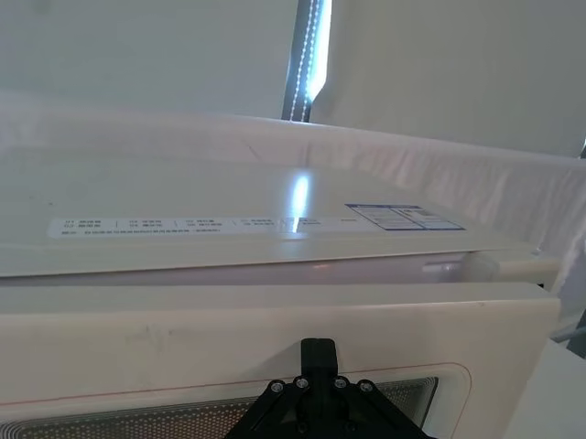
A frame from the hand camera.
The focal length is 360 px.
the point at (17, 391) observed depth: 6 in
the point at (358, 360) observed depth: 7 in
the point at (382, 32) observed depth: 30 in
